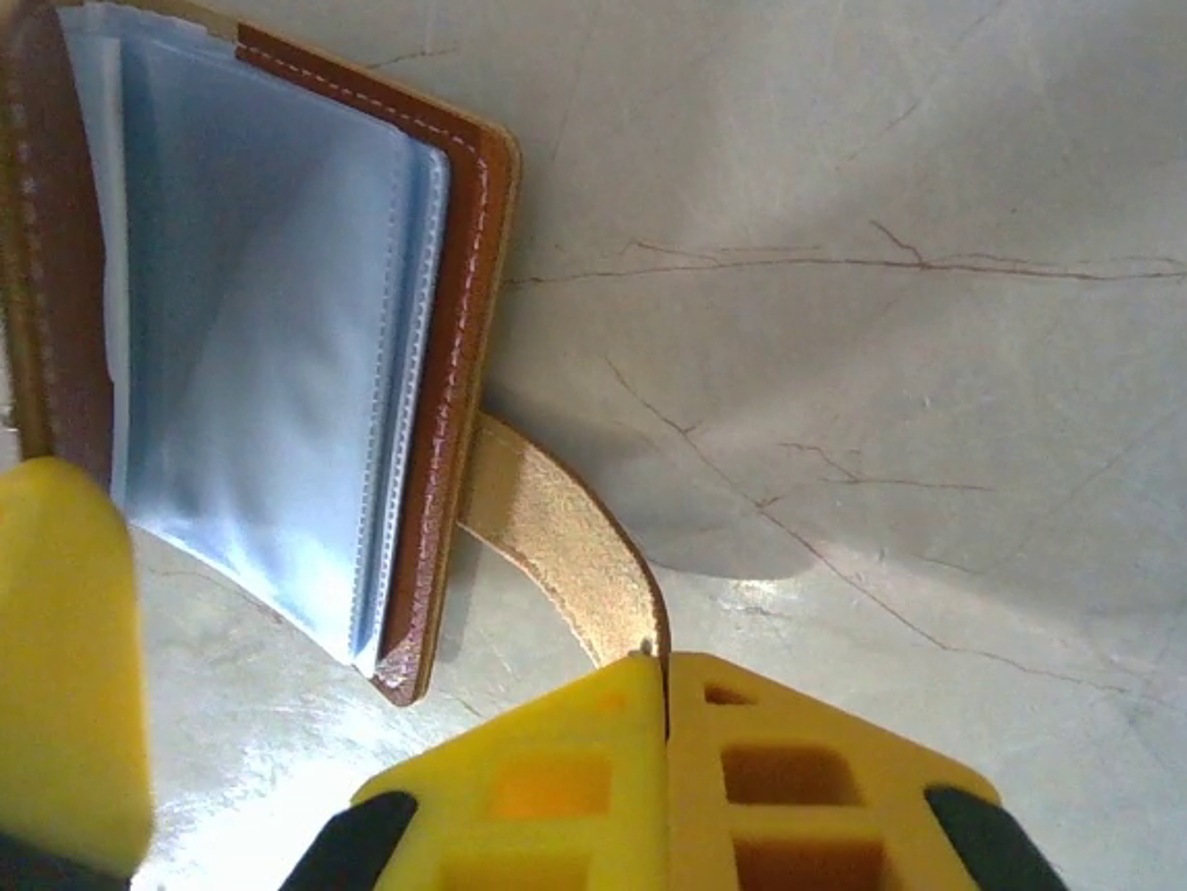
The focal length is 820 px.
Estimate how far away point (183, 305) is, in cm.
12.9
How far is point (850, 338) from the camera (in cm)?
10.2
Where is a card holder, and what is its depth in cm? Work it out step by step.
Position in the image: (255, 233)
Endpoints: (241, 23), (373, 681)
Apparent span = √((373 - 241)² + (681 - 23)²) = 671 px
True span ≈ 10.5 cm
Distance from the camera = focal length · true span / apparent span = 820 · 10.5 / 671 = 12.8 cm
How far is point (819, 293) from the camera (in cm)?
10.2
